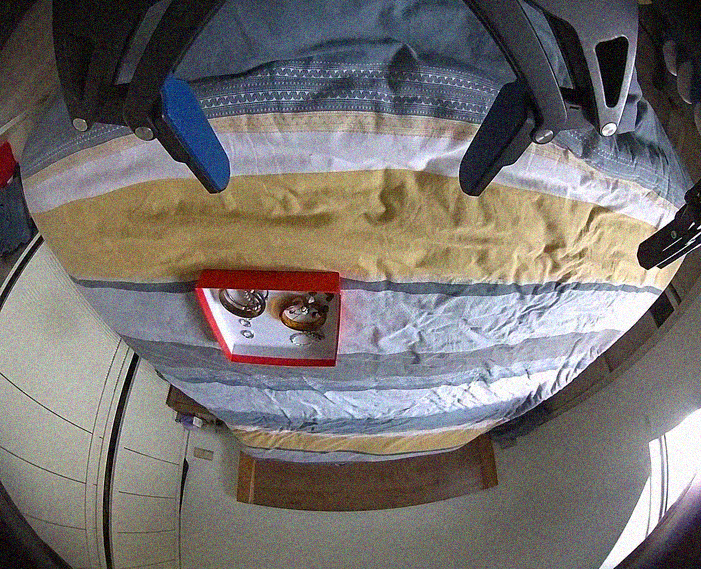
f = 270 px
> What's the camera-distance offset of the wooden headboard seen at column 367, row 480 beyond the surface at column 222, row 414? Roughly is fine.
Roughly 42cm.
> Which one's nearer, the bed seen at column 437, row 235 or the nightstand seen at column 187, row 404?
The bed sits closer.
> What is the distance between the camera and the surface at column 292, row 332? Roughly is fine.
Approximately 46cm.
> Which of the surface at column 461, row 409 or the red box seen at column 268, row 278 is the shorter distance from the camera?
Closer: the red box seen at column 268, row 278
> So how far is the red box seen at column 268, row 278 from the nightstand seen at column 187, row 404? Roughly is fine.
I get 169cm.
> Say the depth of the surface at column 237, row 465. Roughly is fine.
Estimated at 148cm.
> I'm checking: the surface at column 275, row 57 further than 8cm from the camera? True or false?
True.
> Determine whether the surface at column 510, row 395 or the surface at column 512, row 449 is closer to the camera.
The surface at column 510, row 395 is nearer.
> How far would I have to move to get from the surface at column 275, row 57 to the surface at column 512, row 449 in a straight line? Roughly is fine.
Approximately 252cm.
